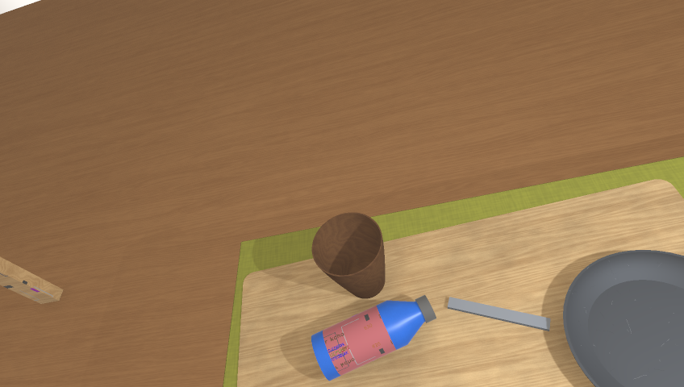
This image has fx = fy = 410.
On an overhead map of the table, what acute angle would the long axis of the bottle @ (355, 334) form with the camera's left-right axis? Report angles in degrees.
around 20 deg
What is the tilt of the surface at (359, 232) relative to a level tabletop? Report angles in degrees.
around 81 deg
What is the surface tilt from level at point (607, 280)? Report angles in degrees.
around 27 deg
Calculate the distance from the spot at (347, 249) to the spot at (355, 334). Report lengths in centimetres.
around 12.0 centimetres
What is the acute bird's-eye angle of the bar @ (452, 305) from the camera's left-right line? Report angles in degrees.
around 20 deg
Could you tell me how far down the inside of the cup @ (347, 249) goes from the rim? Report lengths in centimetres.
around 9.9 centimetres
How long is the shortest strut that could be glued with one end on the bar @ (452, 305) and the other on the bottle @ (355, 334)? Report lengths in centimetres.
around 2.1 centimetres
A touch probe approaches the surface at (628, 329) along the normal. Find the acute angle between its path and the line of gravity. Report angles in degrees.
around 0 deg
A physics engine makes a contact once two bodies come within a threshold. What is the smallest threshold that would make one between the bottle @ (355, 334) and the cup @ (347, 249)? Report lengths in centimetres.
around 2.2 centimetres
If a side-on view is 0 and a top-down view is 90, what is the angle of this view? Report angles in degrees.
around 50 deg
